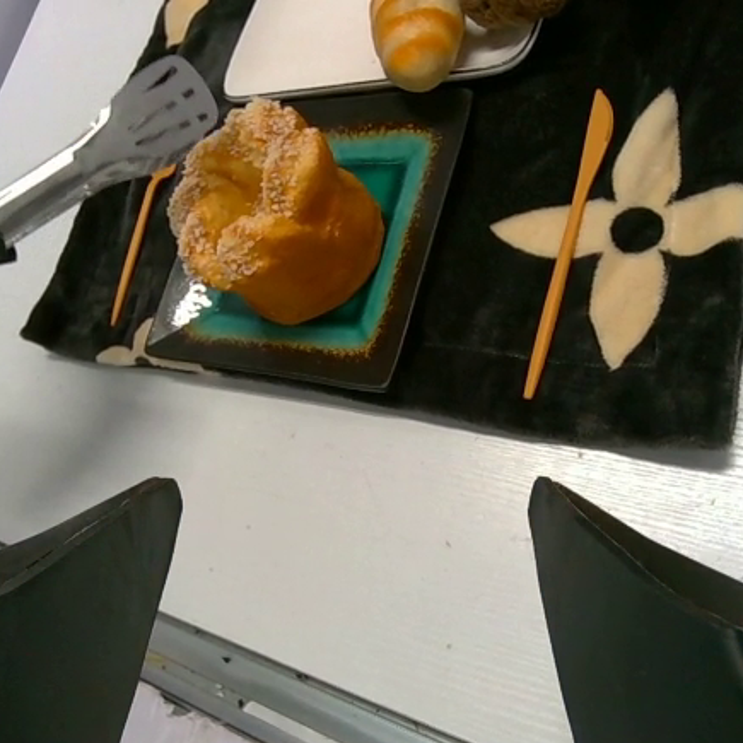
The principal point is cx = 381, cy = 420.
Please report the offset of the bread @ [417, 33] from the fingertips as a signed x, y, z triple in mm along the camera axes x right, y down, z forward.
28, -249, 249
